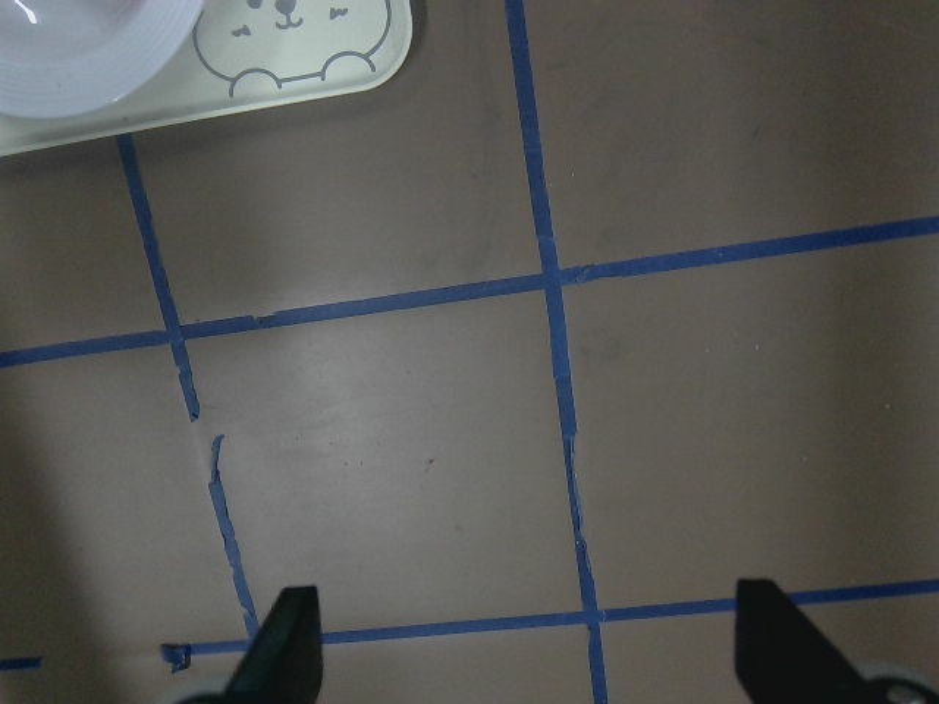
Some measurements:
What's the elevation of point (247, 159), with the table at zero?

It's 0.0 cm up.

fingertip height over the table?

The tips are 27.5 cm up.

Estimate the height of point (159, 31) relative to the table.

Its height is 2.2 cm.

